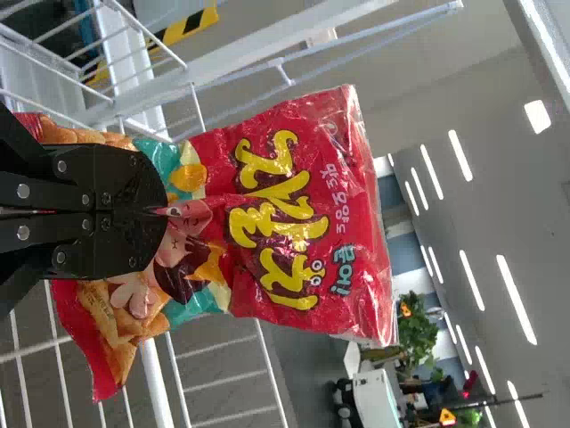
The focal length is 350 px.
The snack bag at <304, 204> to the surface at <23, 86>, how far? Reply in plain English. The 3D distance between the snack bag at <304, 204> and the surface at <23, 86> comes to 5.1 feet.
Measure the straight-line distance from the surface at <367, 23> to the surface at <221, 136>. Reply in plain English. In the real scene, the surface at <367, 23> and the surface at <221, 136> are separated by 4.4 feet, point to point.
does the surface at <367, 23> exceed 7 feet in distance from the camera No.
